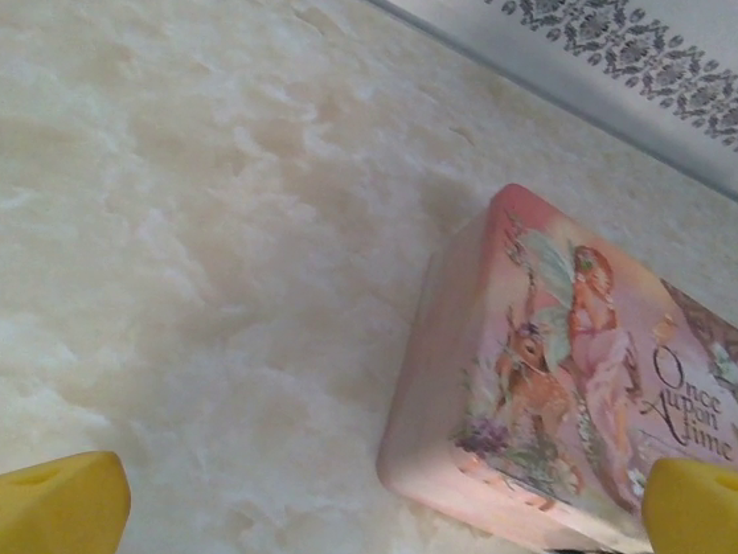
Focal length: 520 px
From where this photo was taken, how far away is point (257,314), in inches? Maybe 11.5 inches.
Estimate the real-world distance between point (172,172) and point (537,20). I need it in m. I get 0.419 metres.
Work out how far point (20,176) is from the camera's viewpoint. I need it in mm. Point (20,176) sits about 268 millimetres away.
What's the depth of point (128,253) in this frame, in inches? Looks like 10.8 inches.
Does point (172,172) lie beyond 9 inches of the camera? Yes.
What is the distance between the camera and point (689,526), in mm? Approximately 79 millimetres.
